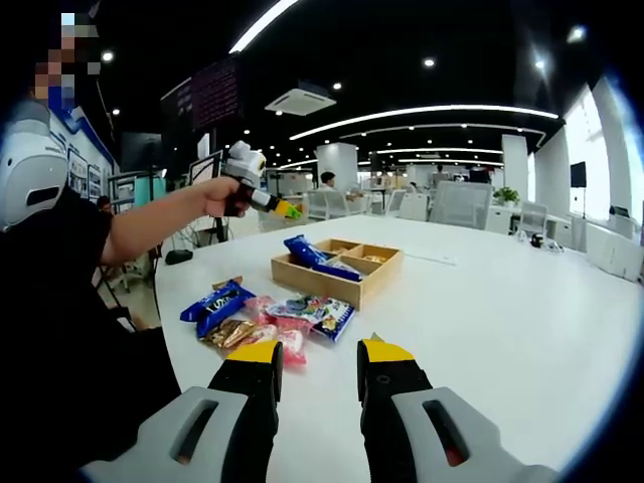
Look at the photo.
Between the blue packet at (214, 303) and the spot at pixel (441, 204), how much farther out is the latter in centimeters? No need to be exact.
98 centimetres.

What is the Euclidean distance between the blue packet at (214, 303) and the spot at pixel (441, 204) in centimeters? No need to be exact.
142 centimetres.

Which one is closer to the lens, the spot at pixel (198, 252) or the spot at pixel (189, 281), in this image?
The spot at pixel (189, 281).

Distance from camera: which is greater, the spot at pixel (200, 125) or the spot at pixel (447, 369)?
The spot at pixel (200, 125).

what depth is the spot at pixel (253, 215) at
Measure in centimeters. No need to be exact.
218 centimetres.

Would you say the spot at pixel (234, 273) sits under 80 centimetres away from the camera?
Yep.

